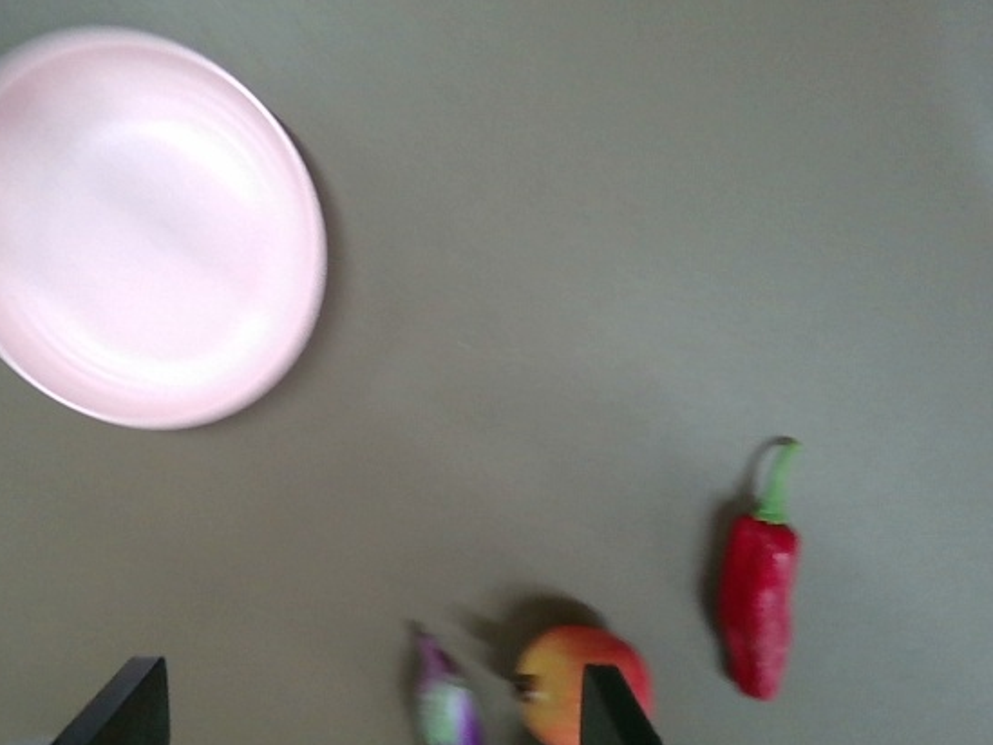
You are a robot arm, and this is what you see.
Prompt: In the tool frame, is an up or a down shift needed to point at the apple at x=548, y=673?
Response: down

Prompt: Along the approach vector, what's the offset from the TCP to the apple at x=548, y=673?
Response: roughly 24.0 centimetres

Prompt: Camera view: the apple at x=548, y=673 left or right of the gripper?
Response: right

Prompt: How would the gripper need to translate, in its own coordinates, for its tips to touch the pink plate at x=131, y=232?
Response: 14.8 centimetres left; 15.5 centimetres up; 23.3 centimetres forward

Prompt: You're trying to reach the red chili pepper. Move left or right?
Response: right

